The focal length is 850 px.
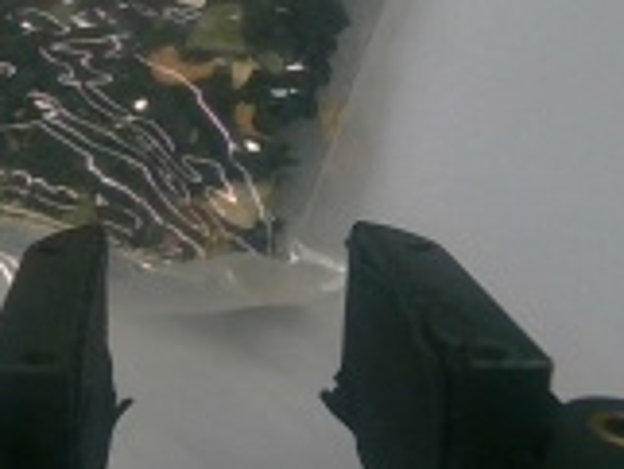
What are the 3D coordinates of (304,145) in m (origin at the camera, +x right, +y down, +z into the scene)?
(-0.002, -0.018, 0.169)

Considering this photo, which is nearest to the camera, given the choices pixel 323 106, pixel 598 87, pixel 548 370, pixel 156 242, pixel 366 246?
pixel 548 370

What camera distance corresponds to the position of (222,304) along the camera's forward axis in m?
0.161

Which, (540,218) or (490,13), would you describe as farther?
(490,13)

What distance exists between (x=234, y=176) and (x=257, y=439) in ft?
0.159

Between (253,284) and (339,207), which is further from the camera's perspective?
(339,207)

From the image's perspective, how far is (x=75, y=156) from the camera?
161mm

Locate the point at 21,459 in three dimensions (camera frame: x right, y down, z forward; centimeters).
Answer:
(-2.5, 2.0, 7.0)

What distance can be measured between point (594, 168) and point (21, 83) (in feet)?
0.401

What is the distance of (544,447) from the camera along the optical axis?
0.075 metres

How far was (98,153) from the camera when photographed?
0.161 m

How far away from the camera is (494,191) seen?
0.186 m

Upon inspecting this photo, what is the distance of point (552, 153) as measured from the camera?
0.635 feet

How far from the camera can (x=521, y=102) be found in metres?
0.204

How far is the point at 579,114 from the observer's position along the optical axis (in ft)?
0.662

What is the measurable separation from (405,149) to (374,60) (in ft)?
0.105

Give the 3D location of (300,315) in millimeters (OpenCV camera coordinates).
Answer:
(-3, 16, 164)

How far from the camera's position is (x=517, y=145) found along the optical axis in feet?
0.640

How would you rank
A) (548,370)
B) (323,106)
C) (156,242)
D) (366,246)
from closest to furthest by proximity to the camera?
(548,370) < (366,246) < (156,242) < (323,106)

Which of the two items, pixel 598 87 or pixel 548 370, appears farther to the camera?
pixel 598 87

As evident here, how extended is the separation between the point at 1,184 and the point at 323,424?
0.252 feet
